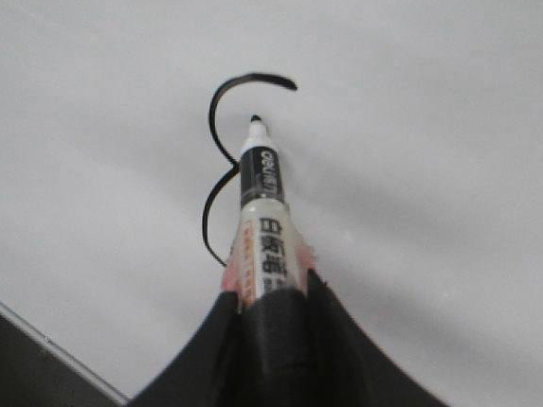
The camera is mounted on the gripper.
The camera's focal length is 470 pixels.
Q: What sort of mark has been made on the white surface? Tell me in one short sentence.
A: There is a curvy black line that looks like a backwards 3.
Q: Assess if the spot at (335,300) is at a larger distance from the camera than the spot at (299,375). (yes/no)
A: Yes
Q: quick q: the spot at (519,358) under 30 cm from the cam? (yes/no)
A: Yes
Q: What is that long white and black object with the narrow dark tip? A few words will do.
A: A whiteboard marker
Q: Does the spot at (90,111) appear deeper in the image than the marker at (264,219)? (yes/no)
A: Yes
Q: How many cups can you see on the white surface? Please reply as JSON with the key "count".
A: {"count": 0}
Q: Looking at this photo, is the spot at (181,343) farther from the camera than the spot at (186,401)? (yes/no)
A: Yes
